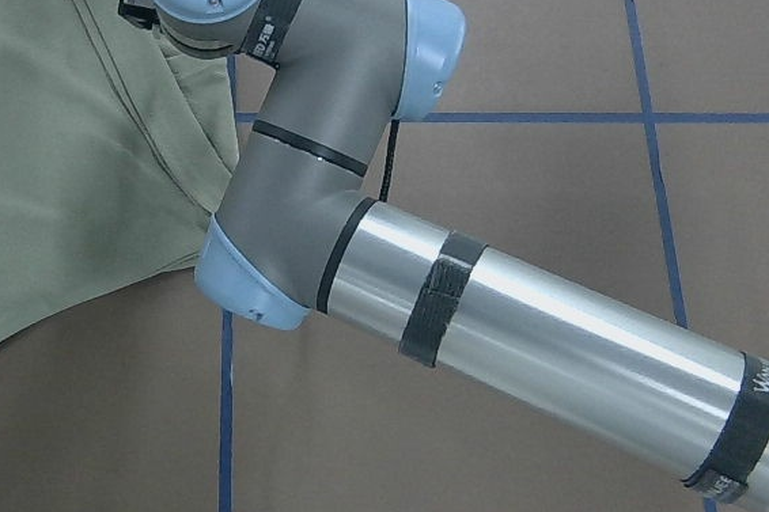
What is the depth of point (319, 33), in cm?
54.5
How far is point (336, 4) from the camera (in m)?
0.541
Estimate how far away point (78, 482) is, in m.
0.780
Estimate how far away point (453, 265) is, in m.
0.524
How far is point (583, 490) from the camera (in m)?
0.784
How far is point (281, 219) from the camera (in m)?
0.549
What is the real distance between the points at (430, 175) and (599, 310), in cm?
38.8
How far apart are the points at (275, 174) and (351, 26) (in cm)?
9.5
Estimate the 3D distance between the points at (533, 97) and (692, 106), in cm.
15.0
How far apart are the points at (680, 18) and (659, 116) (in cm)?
11.5
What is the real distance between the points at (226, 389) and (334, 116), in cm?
33.9
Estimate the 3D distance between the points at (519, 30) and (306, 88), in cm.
46.6
